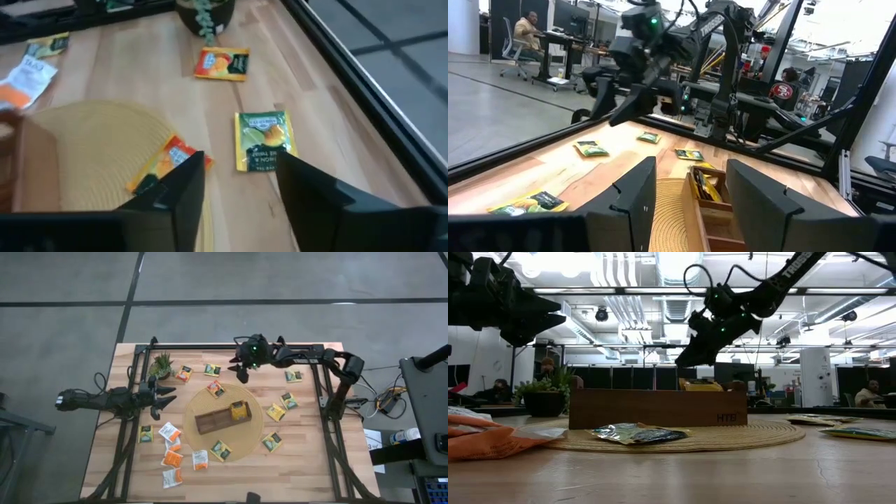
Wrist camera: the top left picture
side offset from the fingertips to the yellow-green sachet at [263, 140] = 0.03 m right
jaw tips to the yellow-green sachet at [263, 140] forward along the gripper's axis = 0.14 m
